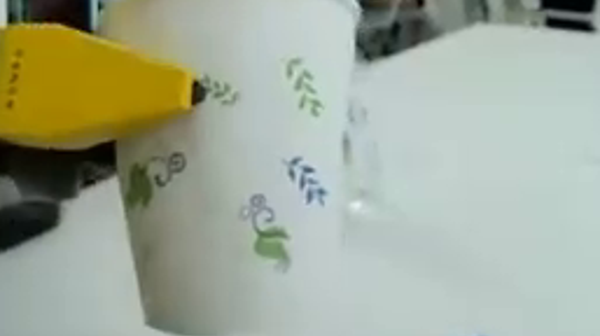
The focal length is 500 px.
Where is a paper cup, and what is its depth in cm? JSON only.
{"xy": [232, 190], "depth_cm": 10.9}
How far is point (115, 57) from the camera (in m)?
0.099
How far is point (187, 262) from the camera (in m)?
0.112
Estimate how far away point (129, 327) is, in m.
0.337
